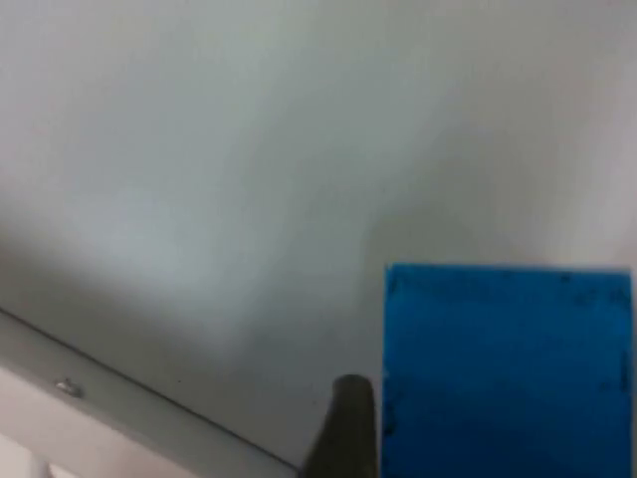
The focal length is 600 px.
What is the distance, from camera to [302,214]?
0.562 ft

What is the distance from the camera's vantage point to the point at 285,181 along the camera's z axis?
17.3 cm

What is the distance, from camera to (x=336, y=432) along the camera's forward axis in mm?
95

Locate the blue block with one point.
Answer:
(502,368)
